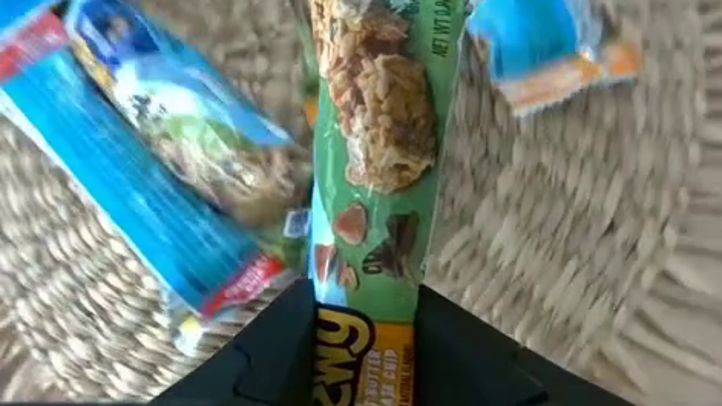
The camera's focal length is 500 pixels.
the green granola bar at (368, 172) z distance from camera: 86mm
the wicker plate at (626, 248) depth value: 148mm
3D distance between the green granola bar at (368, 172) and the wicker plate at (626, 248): 99mm
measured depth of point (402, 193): 87mm
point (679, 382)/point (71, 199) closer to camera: point (679, 382)
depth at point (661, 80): 158mm
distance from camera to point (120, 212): 153mm
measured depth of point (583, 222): 152mm
